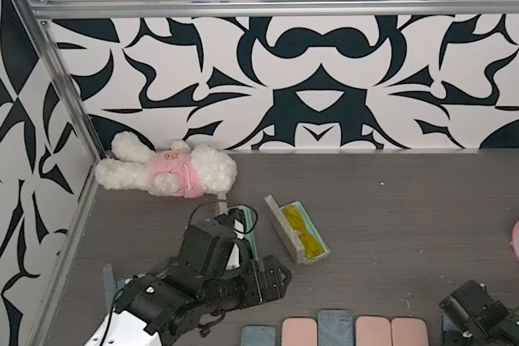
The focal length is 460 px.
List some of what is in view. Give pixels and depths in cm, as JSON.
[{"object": "pink case with red glasses", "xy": [298, 336], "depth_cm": 87.7}, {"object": "mint case with white sunglasses", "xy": [336, 327], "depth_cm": 88.8}, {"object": "white plush toy pink outfit", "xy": [195, 170], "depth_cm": 107.1}]
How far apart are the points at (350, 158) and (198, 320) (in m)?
0.77
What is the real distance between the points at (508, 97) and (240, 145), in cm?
69.5
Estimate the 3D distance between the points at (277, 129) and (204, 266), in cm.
69.2
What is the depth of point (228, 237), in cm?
58.9
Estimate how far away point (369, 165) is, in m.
1.24
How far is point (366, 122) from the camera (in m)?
1.20
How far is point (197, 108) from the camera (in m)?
1.16
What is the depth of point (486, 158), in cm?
125.0
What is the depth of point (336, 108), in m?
1.17
